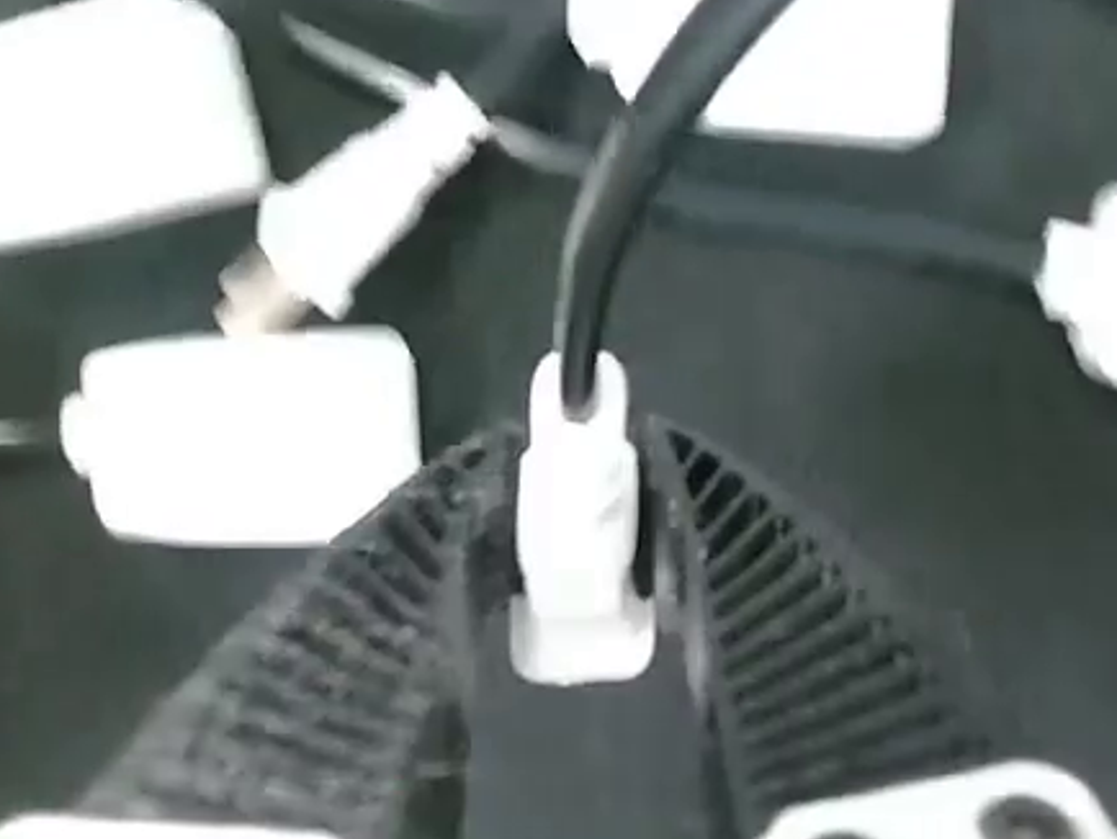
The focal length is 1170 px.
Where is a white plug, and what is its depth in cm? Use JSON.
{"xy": [580, 570], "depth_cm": 12.0}
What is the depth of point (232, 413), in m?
0.19
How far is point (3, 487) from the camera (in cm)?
21.3
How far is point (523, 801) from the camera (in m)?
0.21
